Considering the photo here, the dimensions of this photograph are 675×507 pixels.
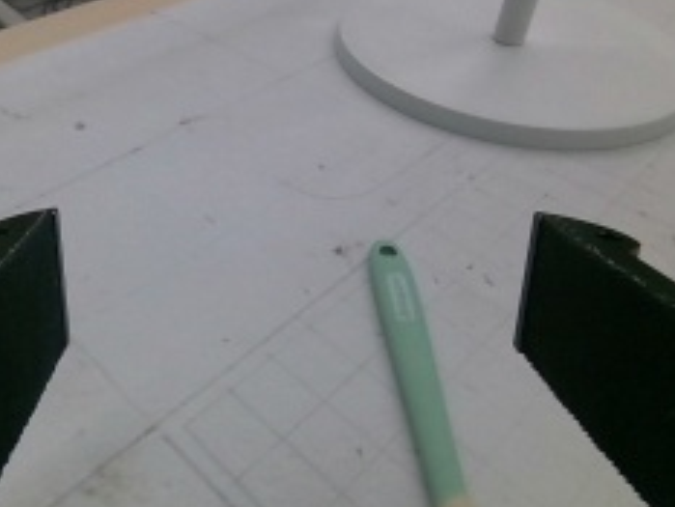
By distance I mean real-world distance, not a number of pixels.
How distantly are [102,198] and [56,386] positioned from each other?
0.10m

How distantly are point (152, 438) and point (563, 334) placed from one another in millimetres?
134

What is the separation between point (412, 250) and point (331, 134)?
0.09m

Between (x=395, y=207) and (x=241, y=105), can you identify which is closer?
(x=395, y=207)

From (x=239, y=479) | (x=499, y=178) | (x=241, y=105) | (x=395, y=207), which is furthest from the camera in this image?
(x=241, y=105)

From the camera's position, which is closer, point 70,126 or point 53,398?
point 53,398

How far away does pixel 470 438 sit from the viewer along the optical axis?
8.18 inches

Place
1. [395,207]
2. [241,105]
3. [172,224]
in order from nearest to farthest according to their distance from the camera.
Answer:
[172,224], [395,207], [241,105]

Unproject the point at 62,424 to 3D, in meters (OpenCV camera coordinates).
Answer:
(-0.086, 0.054, 0.188)

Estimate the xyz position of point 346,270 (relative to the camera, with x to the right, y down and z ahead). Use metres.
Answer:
(0.002, 0.007, 0.254)

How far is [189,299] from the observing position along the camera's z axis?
0.760 feet

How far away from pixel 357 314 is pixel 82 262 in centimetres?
10.9

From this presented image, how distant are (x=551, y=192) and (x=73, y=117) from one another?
23.9cm

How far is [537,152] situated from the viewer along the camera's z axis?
332mm

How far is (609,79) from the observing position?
0.38 m

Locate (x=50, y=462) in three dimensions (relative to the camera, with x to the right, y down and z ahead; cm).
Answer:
(-8.5, 6.2, 17.9)

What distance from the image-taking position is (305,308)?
0.24 meters

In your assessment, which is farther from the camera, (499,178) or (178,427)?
(499,178)

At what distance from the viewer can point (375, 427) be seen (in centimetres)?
20.5

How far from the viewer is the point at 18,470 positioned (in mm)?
175

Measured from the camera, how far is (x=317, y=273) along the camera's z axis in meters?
0.25

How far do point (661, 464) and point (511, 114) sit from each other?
10.86 inches

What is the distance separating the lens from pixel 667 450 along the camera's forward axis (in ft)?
0.27
